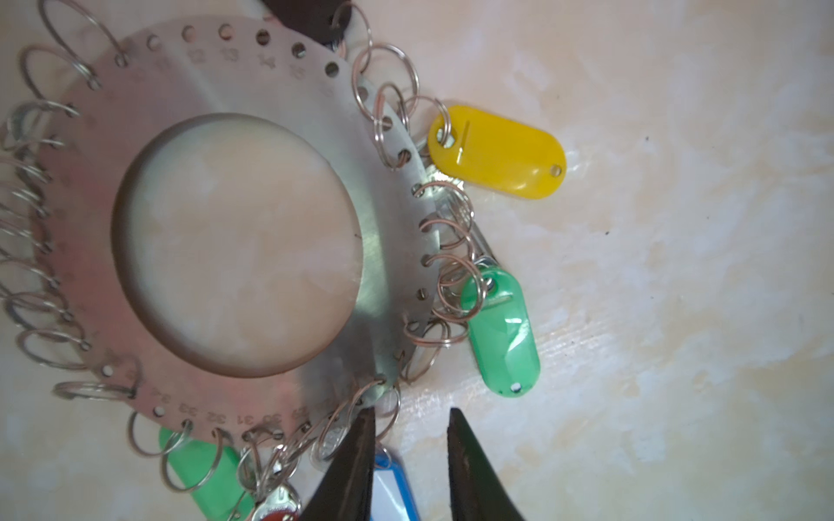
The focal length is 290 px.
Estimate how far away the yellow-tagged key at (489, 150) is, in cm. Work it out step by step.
True span ≈ 4.9 cm
Opposite edges: (429, 131), (564, 174)
Apparent span = √((564 − 429)² + (174 − 131)²) = 142 px
Depth = focal length × true span ÷ apparent span = 290 × 4.9 ÷ 142 = 10.0 cm
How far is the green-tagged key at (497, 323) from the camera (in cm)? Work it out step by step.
True span ≈ 5.0 cm
Opposite edges: (483, 268), (517, 396)
Apparent span = √((517 − 483)² + (396 − 268)²) = 132 px
Depth = focal length × true span ÷ apparent span = 290 × 5.0 ÷ 132 = 11.0 cm
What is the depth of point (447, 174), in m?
0.101
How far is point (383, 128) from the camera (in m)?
0.102
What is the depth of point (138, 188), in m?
0.106
